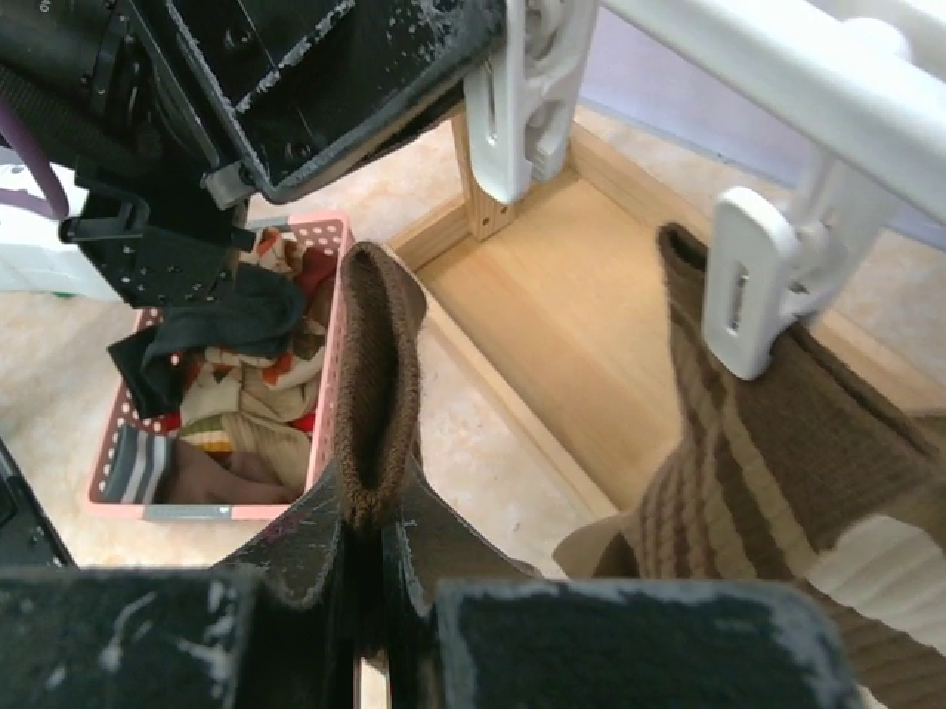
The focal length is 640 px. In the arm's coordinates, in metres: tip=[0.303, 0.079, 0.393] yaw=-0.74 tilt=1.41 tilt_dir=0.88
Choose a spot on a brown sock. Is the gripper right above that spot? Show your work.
Brown sock: pixel (380, 371)
Where the gripper would land: (514, 643)
Offset right in the image ≈ 0.011 m (measured parallel to the ground, though from here the point appears left of the landing spot)
Offset up in the image ≈ -0.001 m
Image right, in the arm's axes = (cos(yaw), sin(yaw)) = (cos(-0.74), sin(-0.74)) = (0.738, -0.674)
Image up, in the arm's axes = (-sin(yaw), cos(yaw)) = (0.674, 0.738)
Move = offset right * image right + offset up * image up = 0.011 * (0.738, -0.674) + (-0.001) * (0.674, 0.738) = (0.007, -0.008) m
New position = tip + move = (0.303, 0.079) + (0.007, -0.008) = (0.310, 0.071) m
Distance to move = sqrt(0.007^2 + (-0.008)^2) = 0.011 m
Lined up (within 0.02 m)? 0.011 < 0.02, so yes
